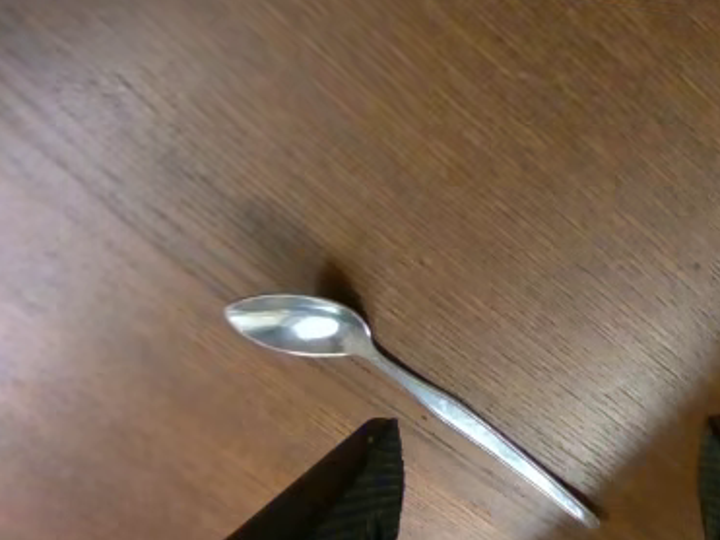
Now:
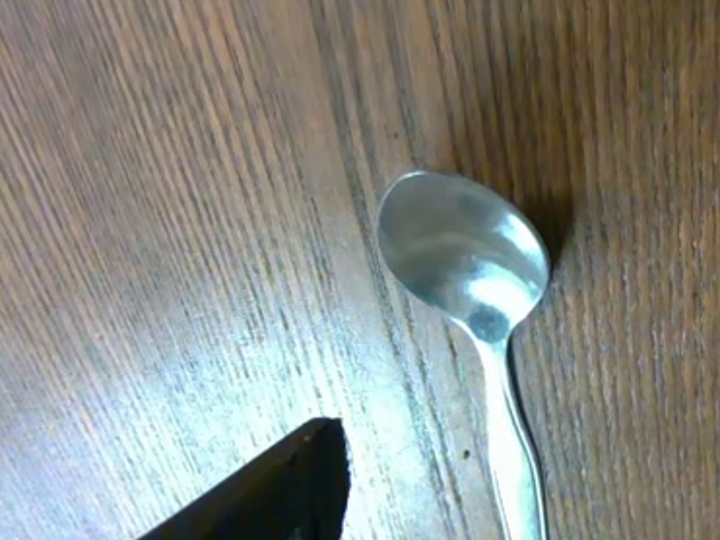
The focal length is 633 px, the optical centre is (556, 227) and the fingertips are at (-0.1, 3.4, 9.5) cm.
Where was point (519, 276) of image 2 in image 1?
[338, 320]
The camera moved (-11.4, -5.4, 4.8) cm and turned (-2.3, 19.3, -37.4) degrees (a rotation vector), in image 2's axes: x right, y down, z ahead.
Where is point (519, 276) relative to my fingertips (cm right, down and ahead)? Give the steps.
Match in image 1: (338, 320)
Lens distortion: small
With the camera's turn undone = (338, 320) rotated by (2.3, -19.3, 37.4) degrees = (66, 52)
Shift in x = 66 − 519 = -453 px
Pixels from centre = 66 − 556 = -490 px
Depth = (focal length × move right − pixels from centre × move ahead) ÷ shift = (633 × (-11.4) − (-490) × 4.8) ÷ (-453) = (-7216.2 − (-2352)) ÷ (-453) = -4864.2 ÷ (-453) = 10.7 cm
Right of the camera = (x − centre x) × depth ÷ focal length = (519 − 556) × 10.7 ÷ 633 = -0.6 cm
Down from the camera = (y − centre y) × depth ÷ focal length = (276 − 227) × 10.7 ÷ 633 = 0.8 cm
From the fingertips = (right, down, depth) − fingertips = (-0.6, 0.8, 10.7) − (-0.1, 3.4, 9.5) = (-0.5, -2.6, 1.2) cm
If I closed now, would that point be between the fingertips? no
